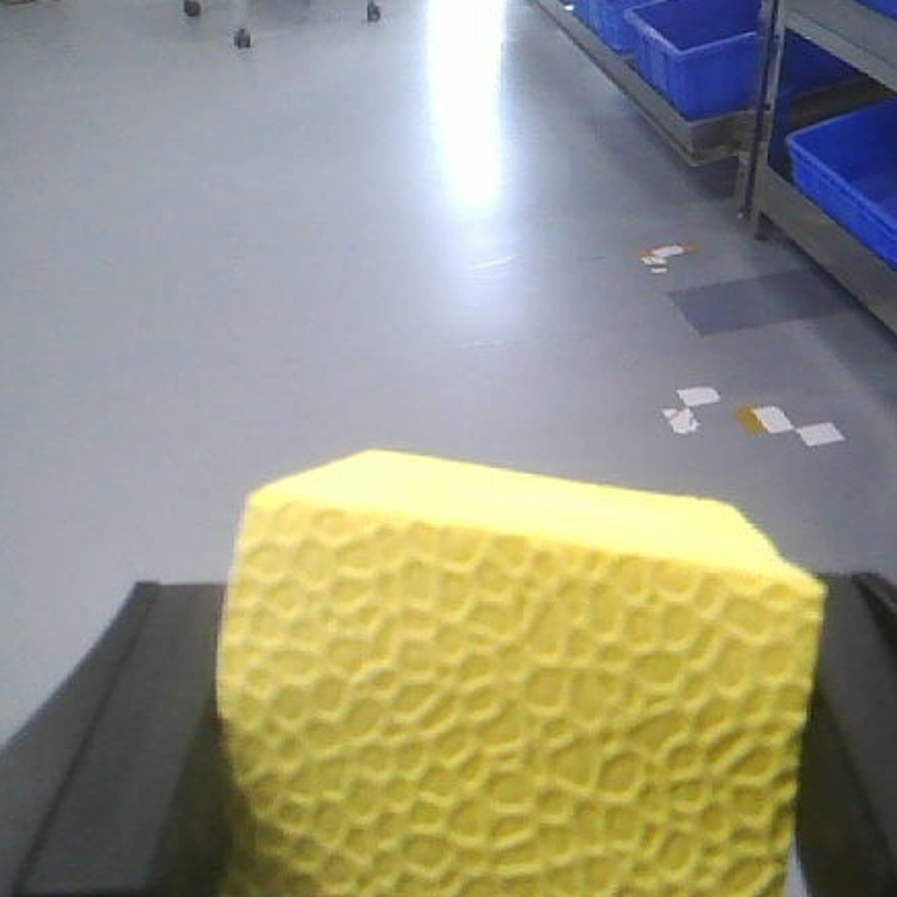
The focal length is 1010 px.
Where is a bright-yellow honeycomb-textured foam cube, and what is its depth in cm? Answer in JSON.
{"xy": [503, 682], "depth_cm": 8.7}
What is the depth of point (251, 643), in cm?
8.8
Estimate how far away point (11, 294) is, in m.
2.168
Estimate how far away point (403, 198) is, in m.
2.488
